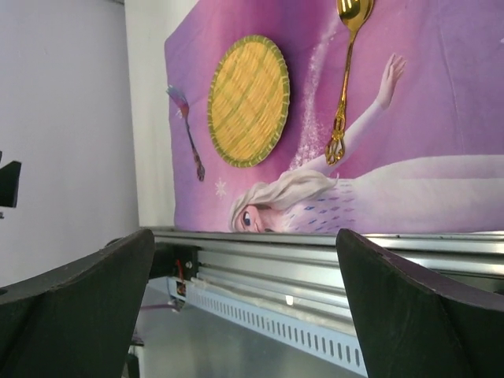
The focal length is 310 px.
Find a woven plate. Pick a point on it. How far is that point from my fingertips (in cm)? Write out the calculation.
Where the fingertips would meet: at (244, 233), depth ≈ 14.9 cm
Woven plate: at (250, 88), depth ≈ 43.4 cm
Ahead = object depth - fingertip depth = 43.4 - 14.9 = 28.5 cm
Right of the fingertips ≈ 0.2 cm
Down from the fingertips ≈ -16.5 cm
Straight-line distance = sqrt(ahead^2 + right^2 + down^2) = sqrt(28.5^2 + 0.2^2 + (-16.5)^2) = 32.9 cm
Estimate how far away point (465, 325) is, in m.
0.062
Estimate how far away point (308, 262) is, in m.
0.377
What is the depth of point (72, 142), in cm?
83.3
